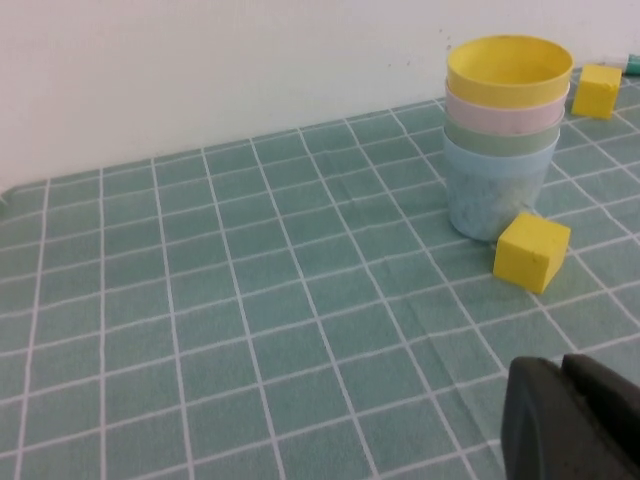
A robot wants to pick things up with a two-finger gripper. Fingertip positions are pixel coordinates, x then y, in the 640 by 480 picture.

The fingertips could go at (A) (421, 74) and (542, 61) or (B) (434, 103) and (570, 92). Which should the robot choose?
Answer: B

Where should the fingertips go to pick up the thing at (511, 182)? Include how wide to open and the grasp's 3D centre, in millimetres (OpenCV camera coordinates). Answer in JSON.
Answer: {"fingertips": [[434, 102], [574, 98]], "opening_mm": 89, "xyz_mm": [121, -97, 408]}

